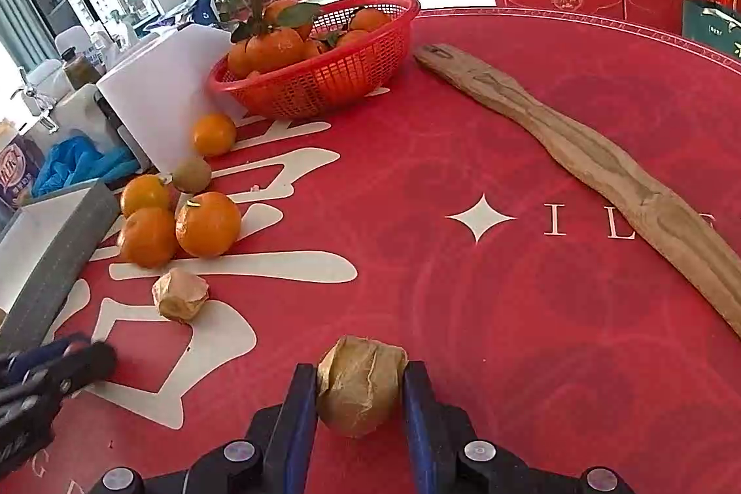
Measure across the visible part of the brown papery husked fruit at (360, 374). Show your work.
Actual size ≈ 2.9 cm
Edges: (348, 437), (367, 338)
Size in the image = √((367 − 348)² + (437 − 338)²) = 101 px
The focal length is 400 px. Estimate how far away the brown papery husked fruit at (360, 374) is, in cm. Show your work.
Depth = focal length × actual size ÷ size in the image = 400 × 2.9 ÷ 101 = 11.5 cm
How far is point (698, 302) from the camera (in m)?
0.109
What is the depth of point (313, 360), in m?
0.150
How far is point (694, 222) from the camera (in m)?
0.119
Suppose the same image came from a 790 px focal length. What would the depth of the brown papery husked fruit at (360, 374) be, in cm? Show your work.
Depth = focal length × actual size ÷ size in the image = 790 × 2.9 ÷ 101 = 22.7 cm
